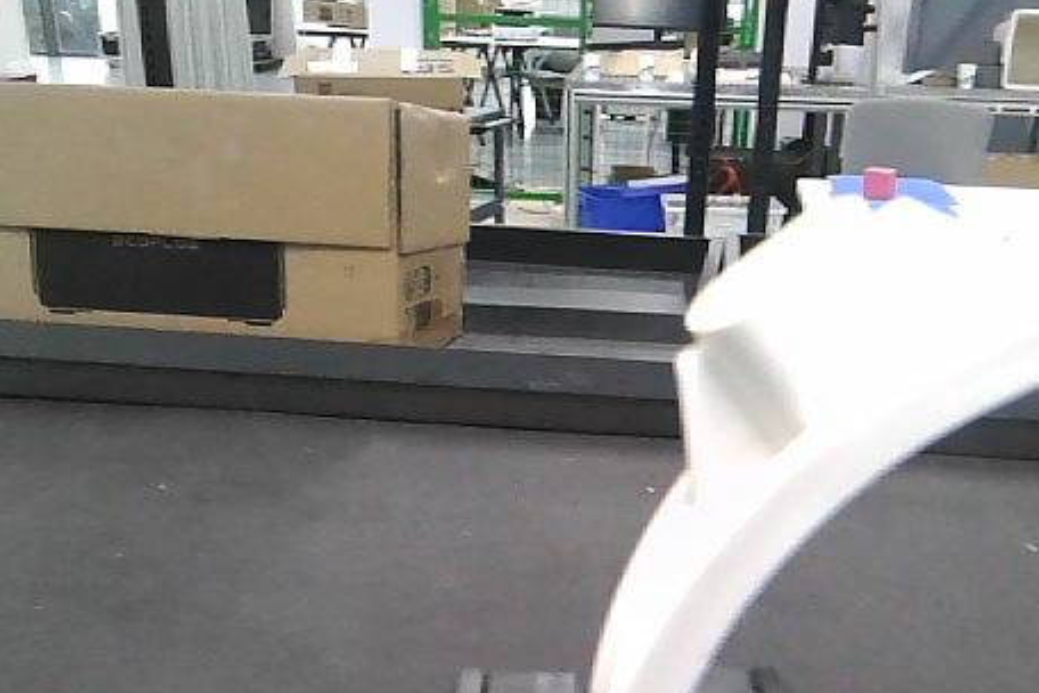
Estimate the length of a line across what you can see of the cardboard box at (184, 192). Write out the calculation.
Physical size ≈ 22.9 cm
Edge pixels: (176, 329), (190, 92)
Size in pixels = √((190 - 176)² + (329 - 92)²) = 237 px
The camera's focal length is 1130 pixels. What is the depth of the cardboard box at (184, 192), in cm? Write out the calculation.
Distance from the camera = focal length · physical size / size in pixels = 1130 · 22.9 / 237 = 109.2 cm
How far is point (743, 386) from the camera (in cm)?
9.3
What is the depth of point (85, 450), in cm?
100.5
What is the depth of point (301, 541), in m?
0.847
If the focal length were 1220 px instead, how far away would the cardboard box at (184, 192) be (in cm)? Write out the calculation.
Distance from the camera = focal length · physical size / size in pixels = 1220 · 22.9 / 237 = 117.9 cm
